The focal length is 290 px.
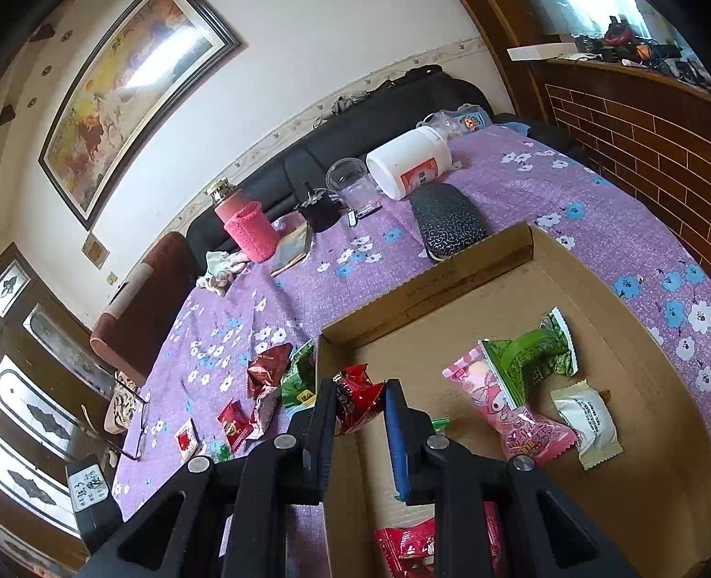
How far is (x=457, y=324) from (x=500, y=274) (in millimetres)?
61

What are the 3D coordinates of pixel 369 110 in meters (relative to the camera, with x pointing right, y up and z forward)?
(0.069, 0.887, 1.207)

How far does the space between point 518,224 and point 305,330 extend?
24.3 centimetres

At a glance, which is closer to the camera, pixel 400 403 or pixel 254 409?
pixel 400 403

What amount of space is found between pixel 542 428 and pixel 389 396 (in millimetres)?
91

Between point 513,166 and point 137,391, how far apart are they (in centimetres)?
222.8

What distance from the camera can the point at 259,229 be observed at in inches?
20.81

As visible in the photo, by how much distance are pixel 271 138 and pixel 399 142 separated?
1.36 meters

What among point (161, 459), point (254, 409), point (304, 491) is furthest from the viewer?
point (161, 459)

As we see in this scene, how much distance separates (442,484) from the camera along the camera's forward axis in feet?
0.19

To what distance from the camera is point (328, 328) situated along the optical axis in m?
0.24

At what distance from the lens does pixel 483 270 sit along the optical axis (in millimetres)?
222

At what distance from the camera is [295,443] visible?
0.07m

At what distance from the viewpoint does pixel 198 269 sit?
1685mm

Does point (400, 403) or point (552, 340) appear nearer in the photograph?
point (400, 403)

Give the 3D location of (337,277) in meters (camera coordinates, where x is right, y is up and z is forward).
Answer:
(-0.023, 0.015, 0.363)

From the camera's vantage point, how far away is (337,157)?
4.302 feet

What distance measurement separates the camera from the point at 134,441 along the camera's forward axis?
1.203 feet

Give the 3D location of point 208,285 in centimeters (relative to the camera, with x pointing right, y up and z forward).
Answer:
(-34.3, 1.3, 60.2)

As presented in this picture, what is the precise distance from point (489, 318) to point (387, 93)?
139.4 cm

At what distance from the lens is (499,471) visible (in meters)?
0.06

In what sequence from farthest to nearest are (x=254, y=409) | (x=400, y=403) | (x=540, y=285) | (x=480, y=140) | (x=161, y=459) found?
(x=480, y=140), (x=161, y=459), (x=254, y=409), (x=540, y=285), (x=400, y=403)

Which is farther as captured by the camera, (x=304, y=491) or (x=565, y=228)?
(x=565, y=228)
